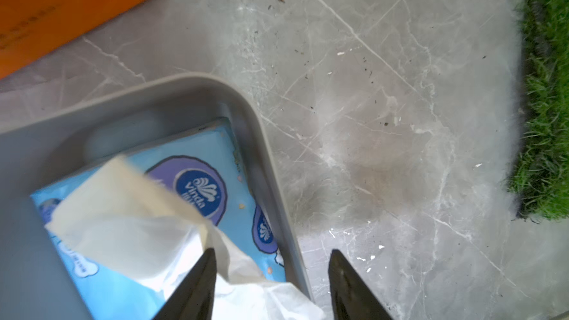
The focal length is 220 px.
Which of the image's two halves, left or right, should you print if you want the blue tissue pack located at (192,192) out of the print?
Right
The orange carton located at (25,11) would fall on which page of a book spread, right or left, if the image is printed mirrored?
Right
